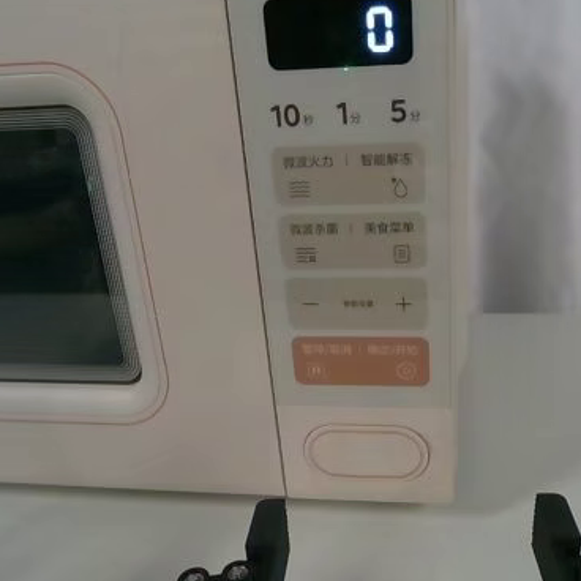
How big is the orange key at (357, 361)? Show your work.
True span ≈ 5.9 cm
Opposite edges: (294, 361), (430, 361)
Span in the image = 430 − 294 = 136 px
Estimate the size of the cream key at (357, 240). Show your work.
True span ≈ 5.7 cm
Opposite edges: (283, 240), (425, 240)
Span in the image = 425 − 283 = 142 px
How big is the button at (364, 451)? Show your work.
True span ≈ 5.7 cm
Opposite edges: (305, 450), (428, 453)
Span in the image = √((428 − 305)² + (453 − 450)²) = 123 px
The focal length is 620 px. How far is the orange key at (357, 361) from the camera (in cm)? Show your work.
Depth = focal length × true span ÷ span in the image = 620 × 5.9 ÷ 136 = 26.9 cm
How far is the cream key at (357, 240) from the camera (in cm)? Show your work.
Depth = focal length × true span ÷ span in the image = 620 × 5.7 ÷ 142 = 24.9 cm
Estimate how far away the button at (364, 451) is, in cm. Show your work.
Depth = focal length × true span ÷ span in the image = 620 × 5.7 ÷ 123 = 28.7 cm
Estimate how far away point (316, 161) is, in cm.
23.7
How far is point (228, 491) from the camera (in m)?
0.304
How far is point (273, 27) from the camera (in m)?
0.221
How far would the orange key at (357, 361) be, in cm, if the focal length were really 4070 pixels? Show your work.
Depth = focal length × true span ÷ span in the image = 4070 × 5.9 ÷ 136 = 176.6 cm
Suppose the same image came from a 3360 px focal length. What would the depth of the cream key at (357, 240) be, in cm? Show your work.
Depth = focal length × true span ÷ span in the image = 3360 × 5.7 ÷ 142 = 134.9 cm
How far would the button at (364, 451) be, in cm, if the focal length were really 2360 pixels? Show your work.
Depth = focal length × true span ÷ span in the image = 2360 × 5.7 ÷ 123 = 109.4 cm
